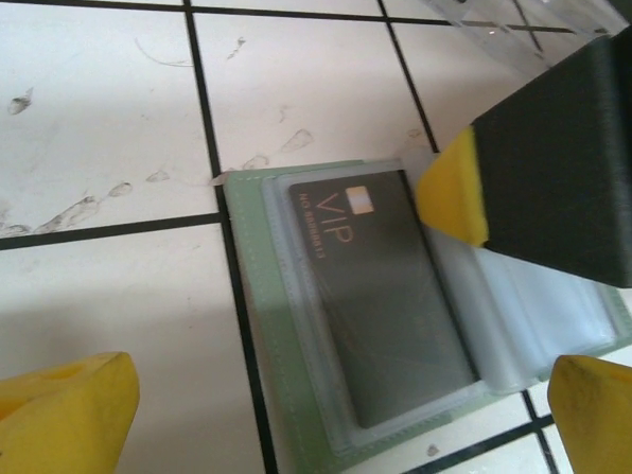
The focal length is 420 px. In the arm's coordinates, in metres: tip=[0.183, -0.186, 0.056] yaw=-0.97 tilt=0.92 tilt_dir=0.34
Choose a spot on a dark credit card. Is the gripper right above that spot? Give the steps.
Dark credit card: pixel (401, 354)
Going straight down, the gripper lands at: (294, 385)
Gap right in the picture ≈ 0.038 m
Gap up in the picture ≈ 0.011 m
Picture right, in the arm's axes = (cos(yaw), sin(yaw)) = (cos(-0.97), sin(-0.97)) = (0.565, -0.825)
Picture up, in the arm's axes = (-sin(yaw), cos(yaw)) = (0.825, 0.565)
Move = gap right × picture right + gap up × picture up = 0.038 × (0.565, -0.825) + 0.011 × (0.825, 0.565) = (0.031, -0.025) m
Target = tip + move = (0.183, -0.186) + (0.031, -0.025) = (0.214, -0.211) m
Length of the move = √(0.031² + (-0.025)²) = 0.040 m
Lined up (within 0.02 m)? 0.040 ≥ 0.02, so no
